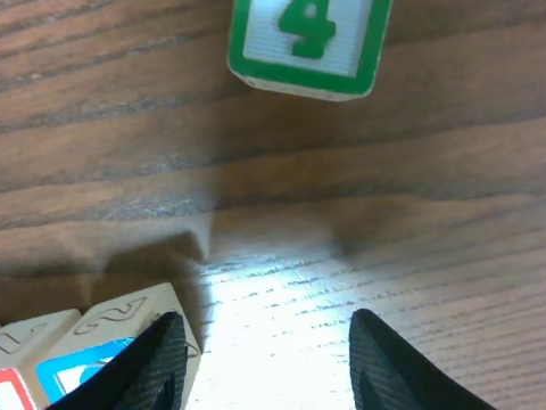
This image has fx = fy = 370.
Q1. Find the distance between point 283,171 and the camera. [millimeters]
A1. 108

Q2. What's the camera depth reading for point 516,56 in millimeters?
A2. 98

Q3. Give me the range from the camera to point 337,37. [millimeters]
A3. 71

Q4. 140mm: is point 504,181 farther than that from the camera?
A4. No.

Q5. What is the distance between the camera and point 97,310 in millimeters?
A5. 114

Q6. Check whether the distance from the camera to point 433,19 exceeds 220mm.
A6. No.

